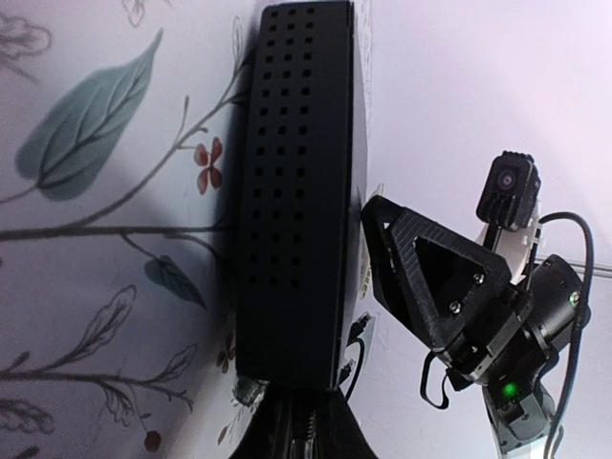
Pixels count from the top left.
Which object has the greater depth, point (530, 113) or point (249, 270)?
Point (530, 113).
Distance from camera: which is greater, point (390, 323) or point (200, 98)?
Point (390, 323).
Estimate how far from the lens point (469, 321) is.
0.162 meters.
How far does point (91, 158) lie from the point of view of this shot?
0.040 meters.
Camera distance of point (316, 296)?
0.068 meters.
